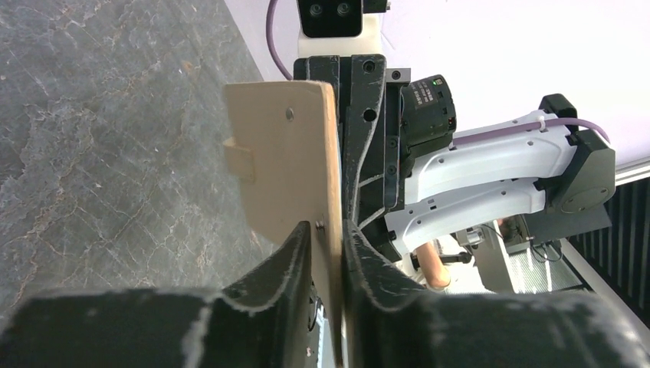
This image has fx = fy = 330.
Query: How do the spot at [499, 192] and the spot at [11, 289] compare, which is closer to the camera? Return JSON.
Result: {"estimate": "spot at [11, 289]"}
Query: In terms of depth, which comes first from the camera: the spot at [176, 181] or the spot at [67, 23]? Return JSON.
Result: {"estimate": "spot at [67, 23]"}
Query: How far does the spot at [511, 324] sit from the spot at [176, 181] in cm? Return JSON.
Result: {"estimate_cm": 30.9}
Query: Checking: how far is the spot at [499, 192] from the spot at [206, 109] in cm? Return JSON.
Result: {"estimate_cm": 36.8}
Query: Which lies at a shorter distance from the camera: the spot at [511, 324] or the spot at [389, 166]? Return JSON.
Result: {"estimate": "spot at [511, 324]"}
